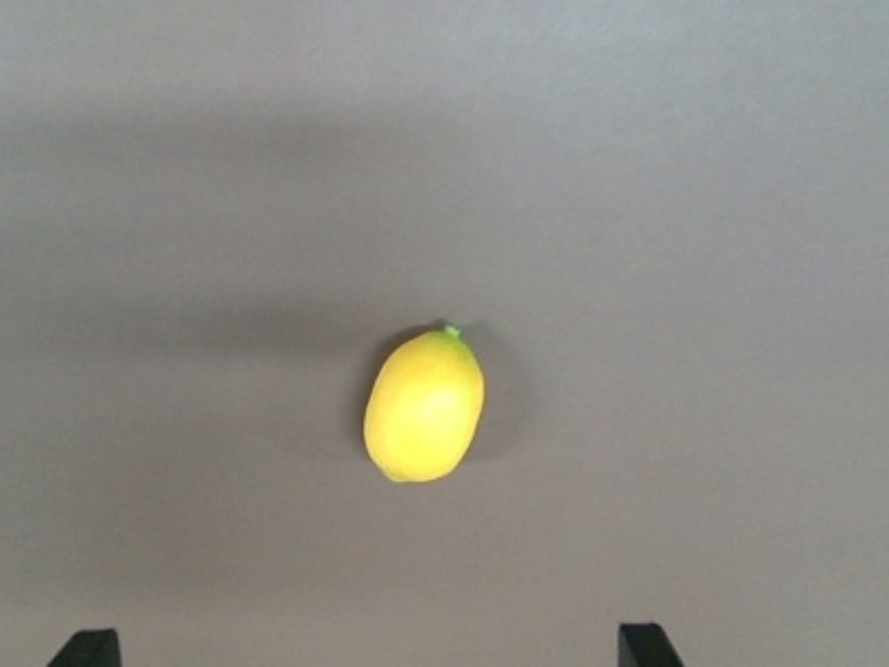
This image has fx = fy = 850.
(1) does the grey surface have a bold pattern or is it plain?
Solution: plain, no bold pattern
(2) Check whether the width of the lemon at [423, 408] is under 10 cm. (yes/no)
Solution: yes
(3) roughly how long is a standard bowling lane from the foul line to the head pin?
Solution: it's about 60 feet, or a little over 18 metres.
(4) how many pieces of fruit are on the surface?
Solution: there is just one piece of fruit.
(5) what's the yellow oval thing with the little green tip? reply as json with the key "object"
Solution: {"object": "lemon"}
